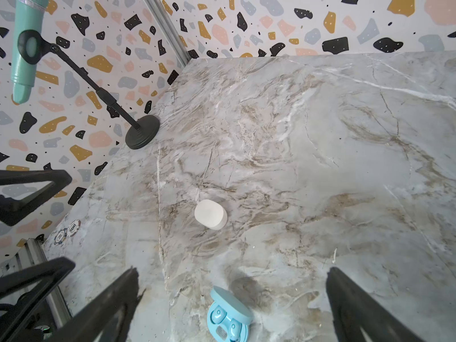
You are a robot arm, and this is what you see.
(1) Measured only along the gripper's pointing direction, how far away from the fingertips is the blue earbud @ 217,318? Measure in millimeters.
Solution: 78 mm from the fingertips.
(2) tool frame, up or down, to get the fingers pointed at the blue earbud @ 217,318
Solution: Go down.
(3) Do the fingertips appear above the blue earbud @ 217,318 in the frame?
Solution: Yes.
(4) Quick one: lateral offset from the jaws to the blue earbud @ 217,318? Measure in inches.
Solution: About 0.8 in to the left, I think.
